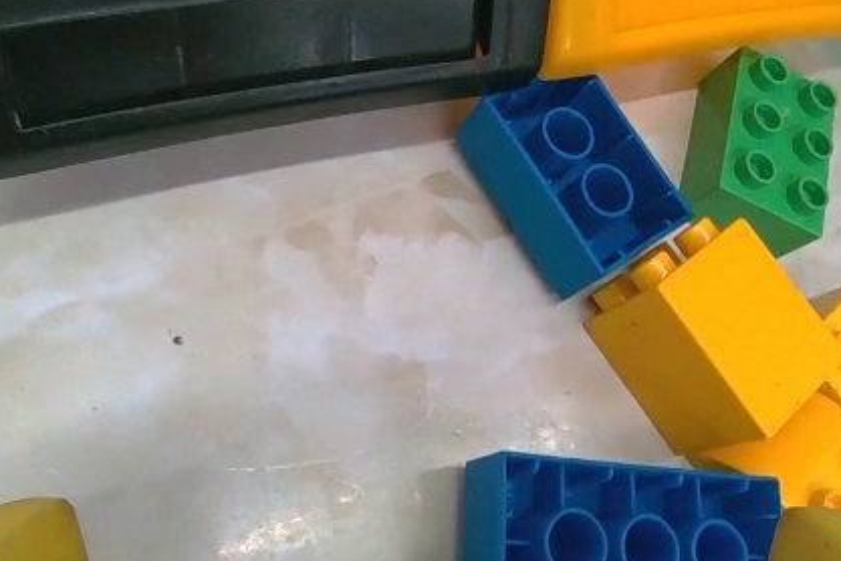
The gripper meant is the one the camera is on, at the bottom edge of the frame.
For the arm to point straight at the long blue brick at [626, 545], its up/down shift in the gripper's own frame is 0.05 m down.
The long blue brick at [626, 545] is at a depth of 0.16 m.
To point right at the square blue brick at [577, 176], I need to shift 0.03 m right and 0.01 m up.
Before approaching the green brick at [765, 148], the arm must first move 0.09 m right and 0.01 m up.
The horizontal offset in the image from the tool tip to the yellow block at [710, 338] is 0.06 m right.
